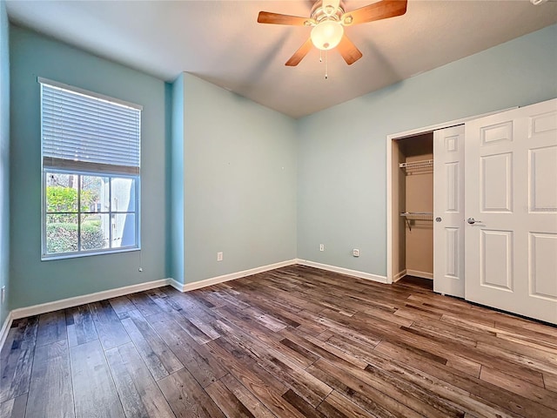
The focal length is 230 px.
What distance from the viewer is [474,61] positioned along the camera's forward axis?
270 centimetres

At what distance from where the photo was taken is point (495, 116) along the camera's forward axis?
2.47 metres

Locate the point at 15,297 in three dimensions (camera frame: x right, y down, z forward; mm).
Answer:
(-2642, 886, 2293)

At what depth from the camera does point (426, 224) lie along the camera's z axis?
3.73 metres

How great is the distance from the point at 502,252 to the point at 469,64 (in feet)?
7.27

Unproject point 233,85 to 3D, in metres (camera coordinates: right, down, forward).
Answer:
(-0.67, -1.84, 3.41)

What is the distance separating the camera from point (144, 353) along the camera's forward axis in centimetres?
176

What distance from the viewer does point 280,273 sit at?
3975 mm

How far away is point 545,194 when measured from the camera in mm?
2205

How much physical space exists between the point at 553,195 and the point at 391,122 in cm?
191

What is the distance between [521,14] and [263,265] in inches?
168

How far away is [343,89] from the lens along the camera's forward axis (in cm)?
348

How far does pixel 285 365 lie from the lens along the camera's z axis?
162cm

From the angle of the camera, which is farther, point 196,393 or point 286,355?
point 286,355

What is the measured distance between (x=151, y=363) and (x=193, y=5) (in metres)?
2.96

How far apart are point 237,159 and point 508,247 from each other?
356 cm

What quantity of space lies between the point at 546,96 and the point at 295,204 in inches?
138

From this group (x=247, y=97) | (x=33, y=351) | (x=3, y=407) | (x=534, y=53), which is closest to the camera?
(x=3, y=407)

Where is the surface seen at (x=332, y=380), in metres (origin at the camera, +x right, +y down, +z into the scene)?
(0.35, 1.11, 1.48)

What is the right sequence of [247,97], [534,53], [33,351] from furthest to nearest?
[247,97], [534,53], [33,351]

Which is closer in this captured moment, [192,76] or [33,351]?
[33,351]

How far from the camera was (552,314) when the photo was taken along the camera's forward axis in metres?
2.15

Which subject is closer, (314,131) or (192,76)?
(192,76)
